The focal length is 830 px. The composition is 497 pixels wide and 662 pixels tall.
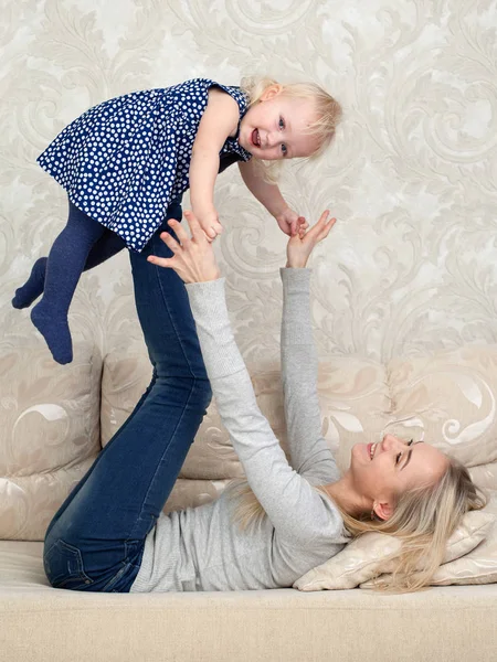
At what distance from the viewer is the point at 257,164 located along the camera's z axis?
2.01m

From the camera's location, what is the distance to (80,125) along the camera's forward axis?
183 centimetres

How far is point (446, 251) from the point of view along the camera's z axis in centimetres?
248

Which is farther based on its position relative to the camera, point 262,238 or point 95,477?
point 262,238

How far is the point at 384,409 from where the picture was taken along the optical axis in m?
2.10

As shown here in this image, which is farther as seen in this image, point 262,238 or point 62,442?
point 262,238

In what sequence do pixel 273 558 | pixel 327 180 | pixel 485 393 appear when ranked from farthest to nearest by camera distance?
pixel 327 180, pixel 485 393, pixel 273 558

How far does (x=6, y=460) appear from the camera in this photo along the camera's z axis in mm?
2080

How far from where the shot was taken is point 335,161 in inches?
96.7

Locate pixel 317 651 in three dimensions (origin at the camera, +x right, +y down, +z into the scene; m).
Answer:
(0.12, 0.54, 1.40)

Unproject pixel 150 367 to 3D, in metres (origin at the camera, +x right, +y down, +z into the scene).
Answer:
(-0.26, 0.10, 2.17)

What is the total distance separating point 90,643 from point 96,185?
2.96 ft

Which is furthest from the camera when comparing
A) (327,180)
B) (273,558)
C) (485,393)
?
(327,180)

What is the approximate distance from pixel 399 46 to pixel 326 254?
2.09ft

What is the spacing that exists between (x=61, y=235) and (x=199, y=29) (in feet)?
3.21

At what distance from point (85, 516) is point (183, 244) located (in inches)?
23.0

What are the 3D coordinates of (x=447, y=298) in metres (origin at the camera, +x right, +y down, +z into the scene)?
(0.60, -0.10, 2.49)

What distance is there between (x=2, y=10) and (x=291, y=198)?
1.02m

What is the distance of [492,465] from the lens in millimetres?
2090

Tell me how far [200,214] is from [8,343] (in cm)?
118

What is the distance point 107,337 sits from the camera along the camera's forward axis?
254cm

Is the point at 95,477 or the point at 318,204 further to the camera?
the point at 318,204

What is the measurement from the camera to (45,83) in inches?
97.4
